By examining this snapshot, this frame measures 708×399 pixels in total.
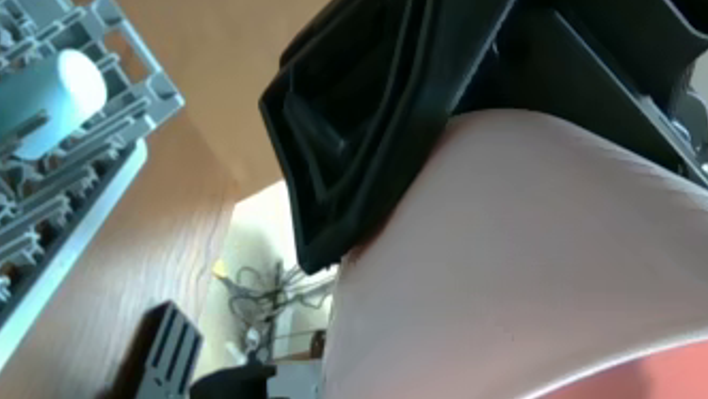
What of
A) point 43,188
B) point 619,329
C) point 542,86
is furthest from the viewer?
point 43,188

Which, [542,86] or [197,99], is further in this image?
[197,99]

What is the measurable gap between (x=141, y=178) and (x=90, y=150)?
0.410 ft

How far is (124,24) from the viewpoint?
705 mm

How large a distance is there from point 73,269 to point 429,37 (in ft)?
1.86

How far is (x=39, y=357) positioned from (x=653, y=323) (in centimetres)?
56.5

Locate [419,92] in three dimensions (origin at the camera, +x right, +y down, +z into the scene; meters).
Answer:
(0.011, -0.019, 0.125)

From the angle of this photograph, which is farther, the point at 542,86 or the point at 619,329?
the point at 542,86

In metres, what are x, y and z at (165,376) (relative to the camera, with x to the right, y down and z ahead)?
(-0.178, 0.166, 0.645)

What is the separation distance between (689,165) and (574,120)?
31 millimetres

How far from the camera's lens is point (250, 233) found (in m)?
3.02

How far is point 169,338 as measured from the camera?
2.238 ft

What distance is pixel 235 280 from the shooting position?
2.77m

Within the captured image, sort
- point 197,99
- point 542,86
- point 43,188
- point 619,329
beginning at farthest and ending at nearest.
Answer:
point 197,99, point 43,188, point 542,86, point 619,329

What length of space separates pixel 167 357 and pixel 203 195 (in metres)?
0.30

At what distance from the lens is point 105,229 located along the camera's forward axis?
2.265 feet

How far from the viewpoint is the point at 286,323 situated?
2944 millimetres

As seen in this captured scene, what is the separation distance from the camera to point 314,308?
3020 millimetres

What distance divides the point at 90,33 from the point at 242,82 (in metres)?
0.27

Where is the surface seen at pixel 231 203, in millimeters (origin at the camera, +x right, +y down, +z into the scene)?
(-175, 6, 980)

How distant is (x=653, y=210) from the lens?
0.252 ft

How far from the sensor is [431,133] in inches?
4.88
